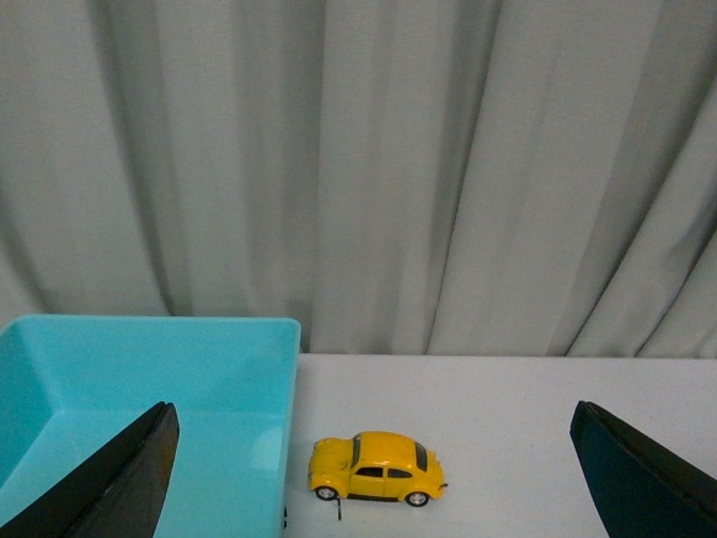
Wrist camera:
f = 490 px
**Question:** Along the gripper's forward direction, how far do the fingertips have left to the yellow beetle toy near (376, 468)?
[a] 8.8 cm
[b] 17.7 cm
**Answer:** [b]

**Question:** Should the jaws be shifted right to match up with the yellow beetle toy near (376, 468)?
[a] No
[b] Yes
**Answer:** [b]

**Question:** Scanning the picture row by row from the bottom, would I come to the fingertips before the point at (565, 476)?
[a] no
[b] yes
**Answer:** [a]

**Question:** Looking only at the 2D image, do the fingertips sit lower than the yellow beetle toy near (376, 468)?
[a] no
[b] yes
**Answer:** [a]

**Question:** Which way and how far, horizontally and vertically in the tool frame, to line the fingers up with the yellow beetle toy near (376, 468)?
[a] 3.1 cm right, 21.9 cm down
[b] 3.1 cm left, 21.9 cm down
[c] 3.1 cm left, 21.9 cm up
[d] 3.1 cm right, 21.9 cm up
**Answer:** [a]

